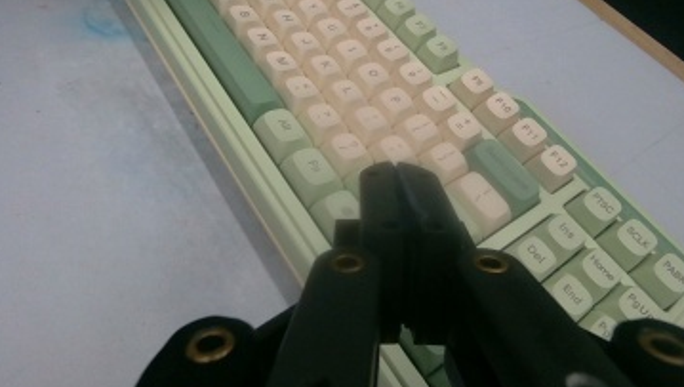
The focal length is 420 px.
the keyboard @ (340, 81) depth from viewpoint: 20 cm
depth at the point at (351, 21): 22 cm
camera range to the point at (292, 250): 16 cm
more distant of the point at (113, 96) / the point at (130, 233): The point at (113, 96)
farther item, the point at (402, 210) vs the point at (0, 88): The point at (0, 88)
